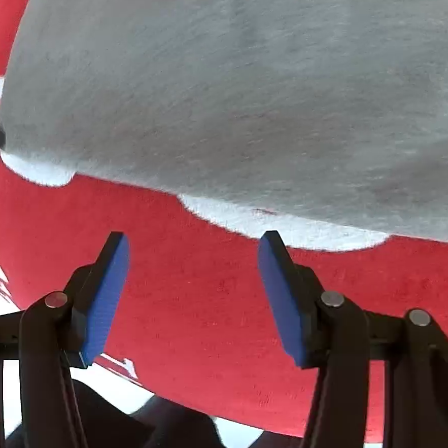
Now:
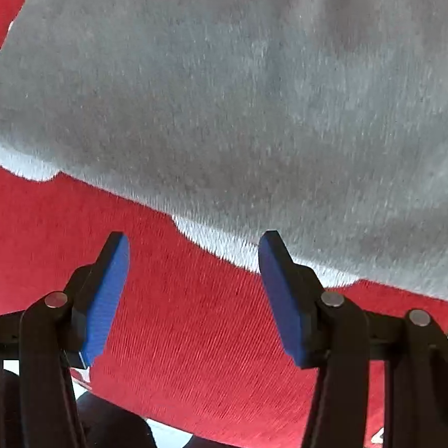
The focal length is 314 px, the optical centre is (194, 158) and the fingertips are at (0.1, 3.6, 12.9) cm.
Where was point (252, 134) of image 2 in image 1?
[234, 94]
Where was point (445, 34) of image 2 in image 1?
out of view
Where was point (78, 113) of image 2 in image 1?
[76, 116]
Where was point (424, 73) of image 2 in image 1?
out of view
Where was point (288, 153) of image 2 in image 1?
[275, 106]
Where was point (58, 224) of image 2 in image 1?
[81, 223]
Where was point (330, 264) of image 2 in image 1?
[346, 221]
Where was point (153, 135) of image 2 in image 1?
[142, 119]
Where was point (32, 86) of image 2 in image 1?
[36, 101]
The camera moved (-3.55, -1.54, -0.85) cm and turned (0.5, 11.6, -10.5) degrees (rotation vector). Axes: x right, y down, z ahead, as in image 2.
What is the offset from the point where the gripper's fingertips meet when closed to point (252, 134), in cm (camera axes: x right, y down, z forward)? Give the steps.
Same point in image 1: (234, 94)
Lens distortion: small
Without the rotation = (234, 94) rotated by (-0.5, -11.6, 10.5) degrees = (181, 100)
Shift in x = 181 - 252 = -71 px
Pixels from centre = 181 - 194 = -13 px
Depth = (focal length · move right - pixels from centre · move ahead) / shift = (314 · (-3.55) - (-13) · (-0.85)) / (-71) = (-1114.7 - 11.05) / (-71) = -1125.75 / (-71) = 15.9 cm
Right of the camera = (x - centre x) · depth / focal length = (252 - 194) · 15.9 / 314 = 2.9 cm
Down from the camera = (y - centre y) · depth / focal length = (134 - 158) · 15.9 / 314 = -1.2 cm
From the fingertips = (right, down, depth) - fingertips = (2.9, -1.2, 15.9) - (0.1, 3.6, 12.9) = (2.8, -4.8, 3.0) cm
Is that point where the fingertips would close? no
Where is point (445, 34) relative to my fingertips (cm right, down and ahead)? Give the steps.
Same point in image 1: out of view, so can't triangulate
Depth ≈ 13.7 cm
Right of the camera ≈ 15.8 cm
Down from the camera ≈ -7.8 cm
From the fingertips = (right, down, depth) - fingertips = (15.8, -7.8, 13.7) - (0.1, 3.6, 12.9) = (15.7, -11.4, 0.8) cm
Is that point where the fingertips would close? no
